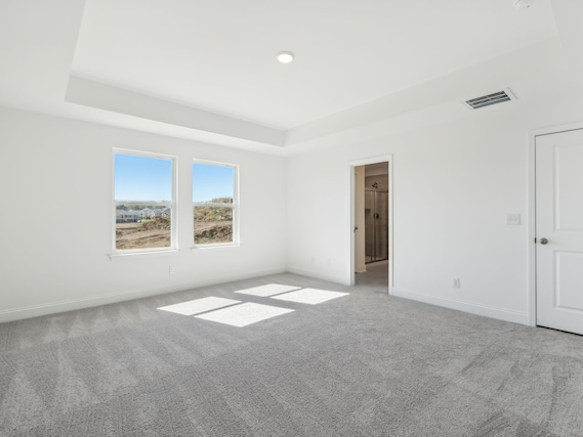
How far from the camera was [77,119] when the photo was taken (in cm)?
387

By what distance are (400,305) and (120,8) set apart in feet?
13.8

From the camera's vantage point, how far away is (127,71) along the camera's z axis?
315 centimetres

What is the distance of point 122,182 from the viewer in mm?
4355

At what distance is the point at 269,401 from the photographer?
6.52 ft

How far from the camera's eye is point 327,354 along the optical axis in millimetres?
2644

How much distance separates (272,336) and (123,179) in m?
3.10

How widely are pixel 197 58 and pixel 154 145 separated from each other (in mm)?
2061

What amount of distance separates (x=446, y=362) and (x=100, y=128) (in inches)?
188

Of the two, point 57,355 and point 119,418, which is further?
point 57,355

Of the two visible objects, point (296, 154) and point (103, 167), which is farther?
point (296, 154)

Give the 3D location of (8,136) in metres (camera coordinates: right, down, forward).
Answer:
(-3.20, -0.93, 3.48)

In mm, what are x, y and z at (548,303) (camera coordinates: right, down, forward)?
(2713, 897, 3164)

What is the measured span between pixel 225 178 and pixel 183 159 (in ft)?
2.83

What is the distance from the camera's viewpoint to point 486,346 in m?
2.76

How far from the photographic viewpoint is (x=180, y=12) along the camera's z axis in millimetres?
2245

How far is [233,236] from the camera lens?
18.5ft

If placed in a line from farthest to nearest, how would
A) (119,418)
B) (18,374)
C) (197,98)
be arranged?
(197,98) → (18,374) → (119,418)

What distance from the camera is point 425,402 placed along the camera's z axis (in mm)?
1949

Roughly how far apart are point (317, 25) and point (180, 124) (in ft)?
7.99

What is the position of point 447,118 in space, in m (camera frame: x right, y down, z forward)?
(1.93, -1.24, 3.73)

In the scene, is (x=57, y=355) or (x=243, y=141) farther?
(x=243, y=141)

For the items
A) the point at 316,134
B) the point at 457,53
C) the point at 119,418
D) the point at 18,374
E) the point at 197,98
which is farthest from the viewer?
the point at 316,134
